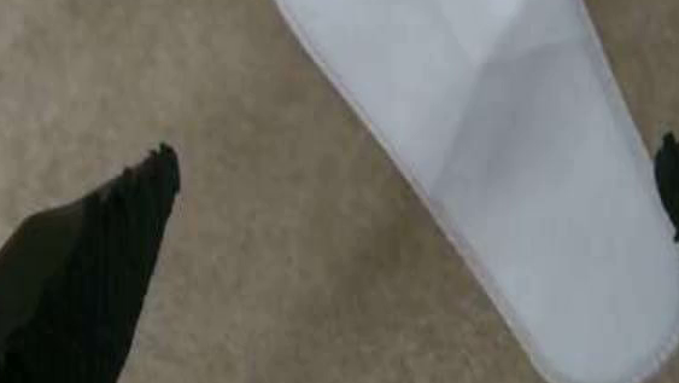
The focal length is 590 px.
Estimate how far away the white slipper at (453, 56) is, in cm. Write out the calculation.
Actual span ≈ 10.8 cm
Endpoints: (347, 99), (582, 5)
Span in the image = √((582 − 347)² + (99 − 5)²) = 253 px
Depth = focal length × actual span / span in the image = 590 × 10.8 / 253 = 25.2 cm
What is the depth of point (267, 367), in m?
0.311
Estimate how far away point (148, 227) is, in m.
0.113
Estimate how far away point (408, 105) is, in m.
0.270
